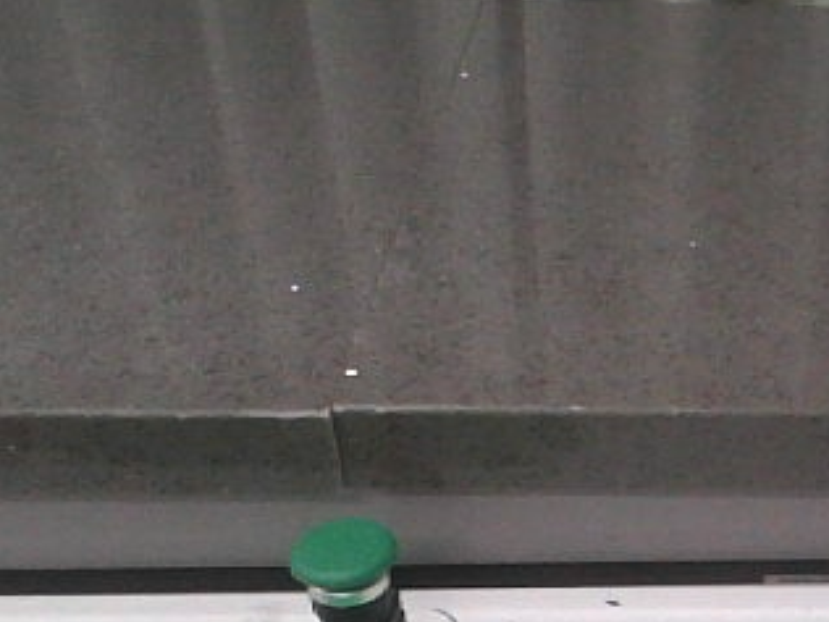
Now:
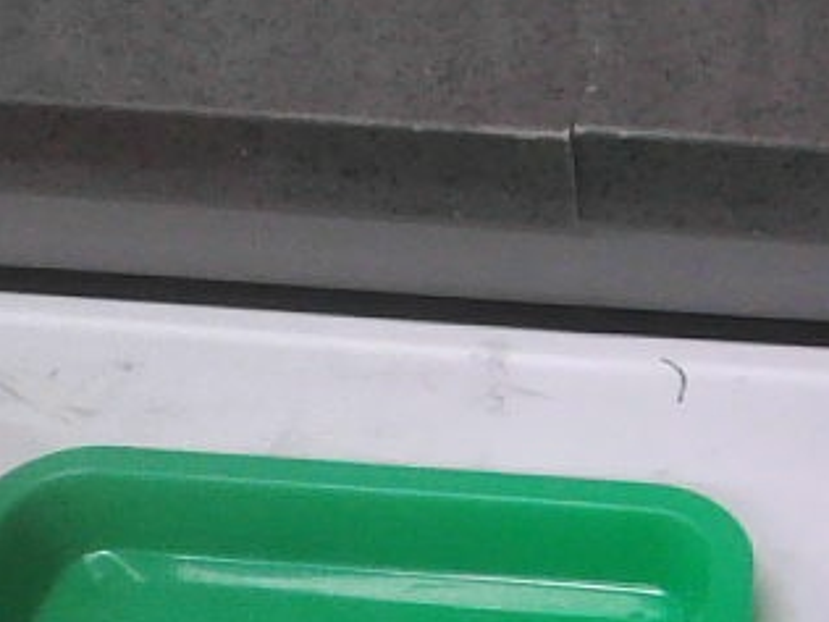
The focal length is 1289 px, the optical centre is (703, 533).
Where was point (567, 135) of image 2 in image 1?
[328, 413]
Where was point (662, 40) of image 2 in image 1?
[416, 328]
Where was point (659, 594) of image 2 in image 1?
out of view
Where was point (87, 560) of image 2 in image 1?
out of view
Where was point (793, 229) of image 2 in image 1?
[545, 484]
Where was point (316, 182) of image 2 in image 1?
[84, 471]
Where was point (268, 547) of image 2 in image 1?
out of view
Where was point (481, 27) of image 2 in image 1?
[245, 324]
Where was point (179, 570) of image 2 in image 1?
out of view
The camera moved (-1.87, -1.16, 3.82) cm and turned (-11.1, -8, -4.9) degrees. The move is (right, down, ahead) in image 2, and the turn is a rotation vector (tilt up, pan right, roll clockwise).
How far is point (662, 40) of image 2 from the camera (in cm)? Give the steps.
Match in image 1: (416, 328)
Lens distortion: small
With the camera's turn undone = (416, 328) rotated by (11.1, 8, 4.9) degrees = (621, 50)
Disparity in x = 621 - 662 = -41 px
Pixels from centre = 621 - 703 = -82 px
Depth = (focal length * move right - pixels from centre * move ahead) / disparity = (1289 * (-1.87) - (-82) * 3.82) / (-41) = (-2410.43 - (-313.24)) / (-41) = -2097.19 / (-41) = 51.2 cm
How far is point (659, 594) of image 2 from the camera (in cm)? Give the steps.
Match in image 1: out of view, so can't triangulate
Depth: about 43.8 cm
